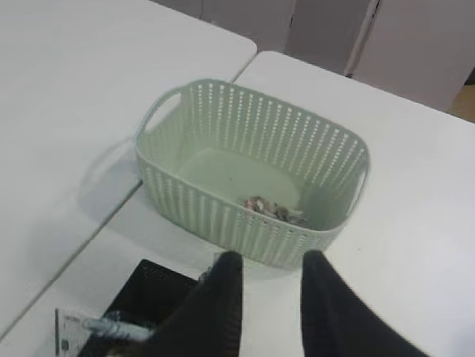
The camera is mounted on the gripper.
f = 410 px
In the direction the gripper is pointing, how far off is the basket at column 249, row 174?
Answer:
approx. 35.1 centimetres
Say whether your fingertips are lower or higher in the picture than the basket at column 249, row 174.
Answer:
lower
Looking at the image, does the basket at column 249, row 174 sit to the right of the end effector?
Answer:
no
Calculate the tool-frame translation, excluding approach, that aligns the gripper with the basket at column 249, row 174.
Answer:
left by 2.3 centimetres, down by 10.3 centimetres
